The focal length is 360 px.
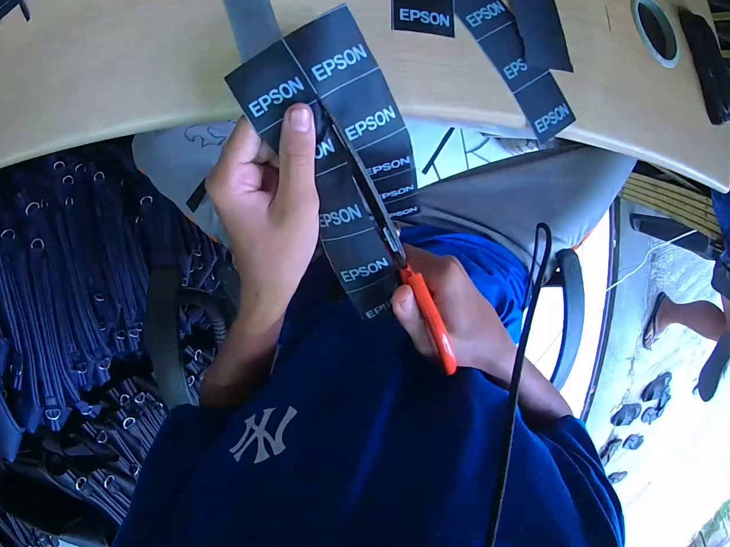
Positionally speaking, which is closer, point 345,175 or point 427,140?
point 345,175

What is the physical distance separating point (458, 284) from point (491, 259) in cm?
22.4

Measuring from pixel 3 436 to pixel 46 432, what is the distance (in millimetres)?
91

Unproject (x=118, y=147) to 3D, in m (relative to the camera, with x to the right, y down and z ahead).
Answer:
(-0.496, -0.273, 0.574)

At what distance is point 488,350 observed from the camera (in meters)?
0.26

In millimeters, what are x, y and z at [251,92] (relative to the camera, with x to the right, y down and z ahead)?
(-57, -99, 168)

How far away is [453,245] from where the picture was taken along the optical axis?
44.3cm

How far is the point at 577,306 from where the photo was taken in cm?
46.3

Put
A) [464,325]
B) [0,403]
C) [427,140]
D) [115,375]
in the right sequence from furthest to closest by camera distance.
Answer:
[427,140]
[115,375]
[0,403]
[464,325]

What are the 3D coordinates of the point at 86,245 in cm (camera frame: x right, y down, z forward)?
(-48.3, -5.3, 48.4)

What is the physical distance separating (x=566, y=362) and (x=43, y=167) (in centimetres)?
92.4

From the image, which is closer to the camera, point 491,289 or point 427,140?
point 491,289

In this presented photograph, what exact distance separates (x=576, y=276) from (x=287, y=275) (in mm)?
448

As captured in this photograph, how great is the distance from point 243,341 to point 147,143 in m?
0.37

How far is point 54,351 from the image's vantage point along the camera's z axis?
1.281ft

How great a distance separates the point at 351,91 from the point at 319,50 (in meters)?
0.03

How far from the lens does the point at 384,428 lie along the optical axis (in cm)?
21.2

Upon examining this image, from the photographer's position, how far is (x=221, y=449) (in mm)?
216

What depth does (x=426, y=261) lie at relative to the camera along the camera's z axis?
24.9 cm

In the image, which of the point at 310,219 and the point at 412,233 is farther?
the point at 412,233

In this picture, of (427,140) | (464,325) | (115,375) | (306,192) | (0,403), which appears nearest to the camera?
(306,192)

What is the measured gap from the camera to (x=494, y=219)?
46.5 cm

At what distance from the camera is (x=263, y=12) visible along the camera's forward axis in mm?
173
